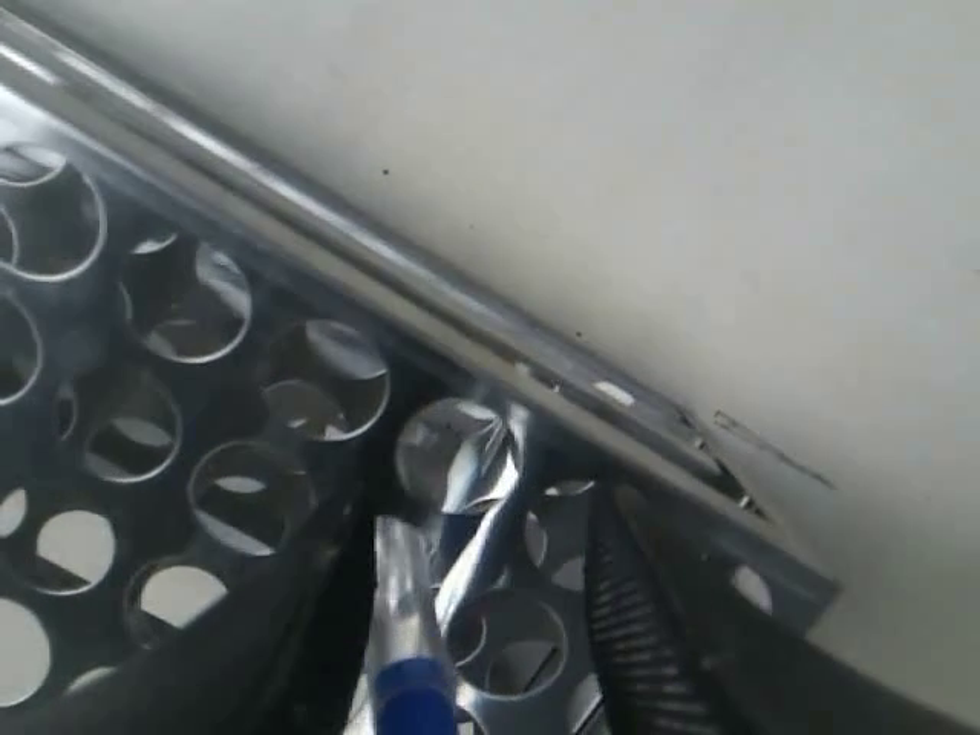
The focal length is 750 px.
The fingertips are 9.6 cm off the tabletop.
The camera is 20.7 cm above the tabletop.
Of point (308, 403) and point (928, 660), point (928, 660) is lower.
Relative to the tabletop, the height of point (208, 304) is 8.4 cm.
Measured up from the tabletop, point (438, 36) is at 0.0 cm.
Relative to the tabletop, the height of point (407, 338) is 8.7 cm.
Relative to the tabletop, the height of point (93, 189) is 8.7 cm.
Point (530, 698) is 8.6 cm above the tabletop.
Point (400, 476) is 8.5 cm above the tabletop.
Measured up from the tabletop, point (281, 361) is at 8.3 cm.
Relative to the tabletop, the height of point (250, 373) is 8.5 cm.
